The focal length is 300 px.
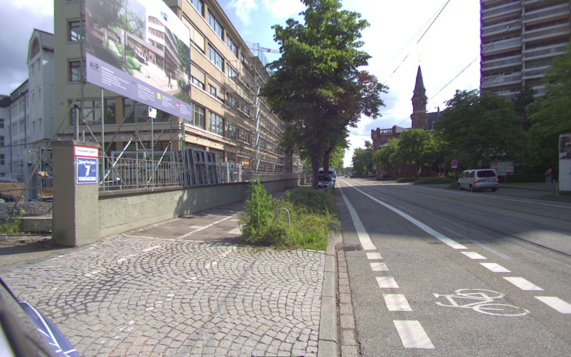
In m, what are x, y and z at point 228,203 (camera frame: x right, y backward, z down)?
(-2.45, -13.77, 1.16)

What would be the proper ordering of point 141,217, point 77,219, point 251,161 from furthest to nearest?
point 251,161 > point 141,217 > point 77,219

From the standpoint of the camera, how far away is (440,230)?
7344 millimetres

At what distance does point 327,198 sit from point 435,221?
3428mm

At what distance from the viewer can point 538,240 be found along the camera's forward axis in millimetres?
5944

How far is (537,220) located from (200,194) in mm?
10647

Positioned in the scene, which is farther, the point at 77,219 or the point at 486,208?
the point at 486,208

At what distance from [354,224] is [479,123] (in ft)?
96.6

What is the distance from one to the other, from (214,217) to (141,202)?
7.65 feet

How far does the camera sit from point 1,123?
6780 cm

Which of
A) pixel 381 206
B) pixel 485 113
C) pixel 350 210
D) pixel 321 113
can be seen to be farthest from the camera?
pixel 485 113

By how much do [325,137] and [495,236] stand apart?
11.4 metres

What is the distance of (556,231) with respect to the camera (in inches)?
274

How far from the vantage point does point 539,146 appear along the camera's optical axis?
35903 millimetres

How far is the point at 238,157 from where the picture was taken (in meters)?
38.9

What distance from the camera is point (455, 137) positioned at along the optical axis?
3500 cm

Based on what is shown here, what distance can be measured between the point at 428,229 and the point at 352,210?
4887 mm

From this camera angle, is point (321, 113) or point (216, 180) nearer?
point (216, 180)

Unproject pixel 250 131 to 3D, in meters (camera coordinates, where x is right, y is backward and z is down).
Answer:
(-5.11, -50.14, -7.48)

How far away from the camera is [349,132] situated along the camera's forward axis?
28.6m

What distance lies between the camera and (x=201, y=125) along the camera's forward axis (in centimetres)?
3304

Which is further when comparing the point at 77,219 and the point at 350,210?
the point at 350,210

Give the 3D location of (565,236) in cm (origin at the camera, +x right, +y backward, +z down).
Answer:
(600, -625, 121)
